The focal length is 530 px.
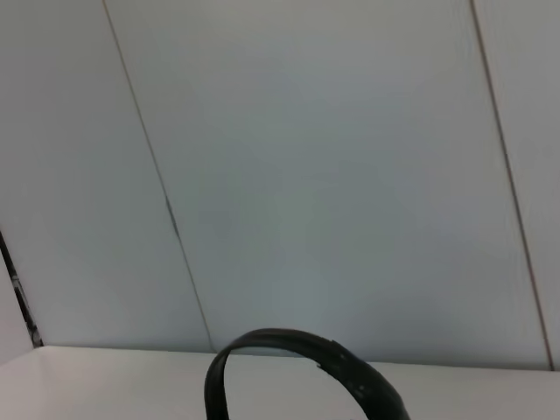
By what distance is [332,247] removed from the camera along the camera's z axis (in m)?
0.541

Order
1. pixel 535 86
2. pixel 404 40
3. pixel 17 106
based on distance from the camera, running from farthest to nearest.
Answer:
pixel 17 106
pixel 404 40
pixel 535 86

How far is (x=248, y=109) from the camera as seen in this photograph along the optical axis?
546 mm

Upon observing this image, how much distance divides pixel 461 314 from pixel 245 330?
0.268 meters

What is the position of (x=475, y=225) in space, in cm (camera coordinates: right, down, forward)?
(16.2, 1.2, 45.4)

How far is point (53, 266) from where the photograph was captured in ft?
2.717

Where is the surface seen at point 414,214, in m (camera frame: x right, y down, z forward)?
(0.117, 0.003, 0.482)

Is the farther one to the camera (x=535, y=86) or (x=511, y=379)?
(x=511, y=379)

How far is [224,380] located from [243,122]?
0.281 metres

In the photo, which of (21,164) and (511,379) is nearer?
(511,379)

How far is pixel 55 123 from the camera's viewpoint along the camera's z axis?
72.0 cm

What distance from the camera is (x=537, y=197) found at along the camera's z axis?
42.0 centimetres

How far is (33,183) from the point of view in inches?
31.10

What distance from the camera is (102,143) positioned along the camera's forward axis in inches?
26.82

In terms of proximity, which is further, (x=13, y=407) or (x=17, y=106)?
(x=17, y=106)

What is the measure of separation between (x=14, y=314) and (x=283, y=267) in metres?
0.548

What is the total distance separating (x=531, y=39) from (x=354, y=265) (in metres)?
0.254

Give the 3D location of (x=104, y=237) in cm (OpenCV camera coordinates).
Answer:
(-25.1, 3.6, 73.8)

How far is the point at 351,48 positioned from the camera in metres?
0.468

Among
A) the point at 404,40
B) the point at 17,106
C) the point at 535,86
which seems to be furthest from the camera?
the point at 17,106

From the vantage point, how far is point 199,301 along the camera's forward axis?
26.58 inches

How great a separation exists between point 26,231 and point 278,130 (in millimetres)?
516

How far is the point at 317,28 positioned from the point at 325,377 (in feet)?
1.099
